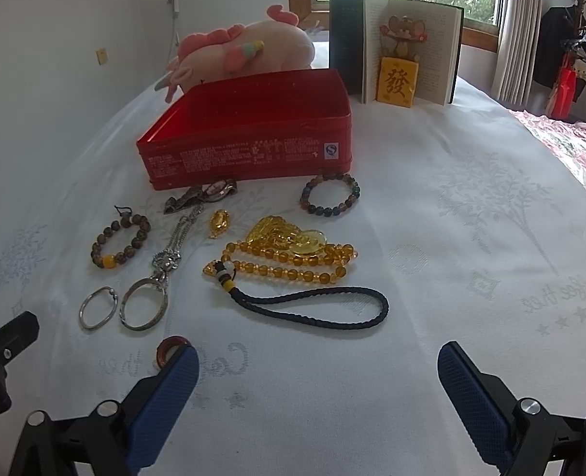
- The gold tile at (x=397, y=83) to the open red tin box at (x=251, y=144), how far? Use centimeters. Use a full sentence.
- Between the gold tile at (x=397, y=83) and the open red tin box at (x=251, y=144), the distance is 32.6 cm.
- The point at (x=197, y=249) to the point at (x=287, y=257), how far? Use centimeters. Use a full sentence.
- Between the point at (x=197, y=249) and the point at (x=287, y=257), the distance is 8.7 cm.
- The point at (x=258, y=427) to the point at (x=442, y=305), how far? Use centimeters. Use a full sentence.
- Between the point at (x=258, y=427) and the point at (x=442, y=305), the distance is 15.1 cm.
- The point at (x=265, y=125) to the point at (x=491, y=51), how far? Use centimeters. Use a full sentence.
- Between the point at (x=265, y=125) and the point at (x=491, y=51), the distance is 224.8 cm.
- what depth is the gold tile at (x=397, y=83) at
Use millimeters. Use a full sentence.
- The estimated depth of the gold tile at (x=397, y=83) from the camera is 453 mm.
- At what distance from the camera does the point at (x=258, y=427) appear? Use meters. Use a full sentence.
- The point at (x=258, y=427) has a depth from the camera of 0.150 m.
